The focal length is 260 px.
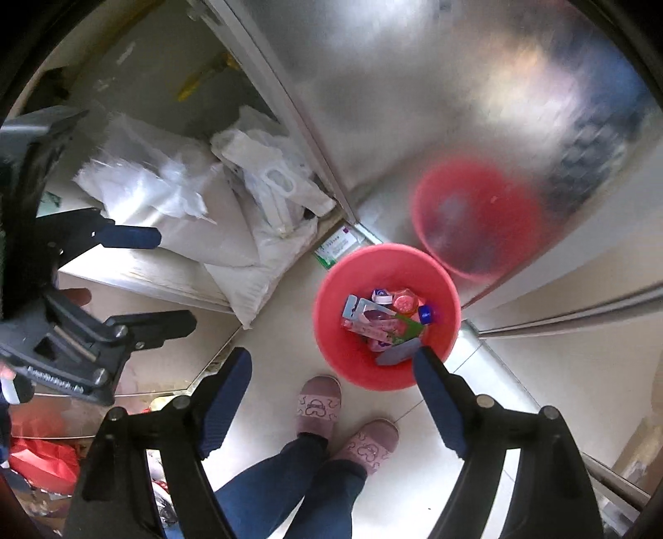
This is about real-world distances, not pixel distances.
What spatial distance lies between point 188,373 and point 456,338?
0.666 m

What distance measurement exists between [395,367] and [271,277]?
317 millimetres

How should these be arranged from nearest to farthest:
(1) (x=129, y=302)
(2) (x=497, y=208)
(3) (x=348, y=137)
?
(2) (x=497, y=208) < (3) (x=348, y=137) < (1) (x=129, y=302)

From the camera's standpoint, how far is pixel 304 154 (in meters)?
0.378

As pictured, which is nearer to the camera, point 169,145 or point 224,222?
point 169,145

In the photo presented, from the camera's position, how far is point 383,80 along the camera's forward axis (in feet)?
0.408

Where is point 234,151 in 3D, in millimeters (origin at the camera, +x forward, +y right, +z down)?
(360, -166, -220)

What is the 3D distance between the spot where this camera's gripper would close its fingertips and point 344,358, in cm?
29.1

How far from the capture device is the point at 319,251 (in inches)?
24.73

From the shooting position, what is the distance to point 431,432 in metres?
0.529

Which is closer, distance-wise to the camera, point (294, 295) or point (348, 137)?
point (348, 137)

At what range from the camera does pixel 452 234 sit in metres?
0.256

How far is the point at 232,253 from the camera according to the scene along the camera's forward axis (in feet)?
1.543

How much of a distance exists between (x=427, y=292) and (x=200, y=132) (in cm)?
50.8

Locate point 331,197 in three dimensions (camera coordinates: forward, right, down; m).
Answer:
(0.485, -0.002, -0.170)

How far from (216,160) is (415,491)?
92.2cm

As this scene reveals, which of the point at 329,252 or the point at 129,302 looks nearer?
the point at 129,302

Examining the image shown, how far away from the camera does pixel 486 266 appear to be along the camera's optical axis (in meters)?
0.241

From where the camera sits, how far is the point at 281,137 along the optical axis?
368 millimetres

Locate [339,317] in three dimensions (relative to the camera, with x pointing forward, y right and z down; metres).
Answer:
(0.449, 0.013, 0.064)

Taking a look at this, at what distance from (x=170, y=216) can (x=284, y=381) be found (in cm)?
53.5

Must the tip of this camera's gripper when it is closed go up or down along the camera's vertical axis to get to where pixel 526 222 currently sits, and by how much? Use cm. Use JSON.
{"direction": "up", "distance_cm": 7.8}

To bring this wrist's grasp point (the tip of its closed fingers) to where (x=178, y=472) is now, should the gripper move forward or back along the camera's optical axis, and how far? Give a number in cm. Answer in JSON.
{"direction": "back", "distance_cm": 8.2}

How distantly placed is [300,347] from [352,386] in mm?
179

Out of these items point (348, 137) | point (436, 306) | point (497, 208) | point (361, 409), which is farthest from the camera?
point (361, 409)

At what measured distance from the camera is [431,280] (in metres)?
0.415

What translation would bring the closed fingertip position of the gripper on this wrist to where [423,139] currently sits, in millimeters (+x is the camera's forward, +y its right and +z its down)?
(30, 67, -144)
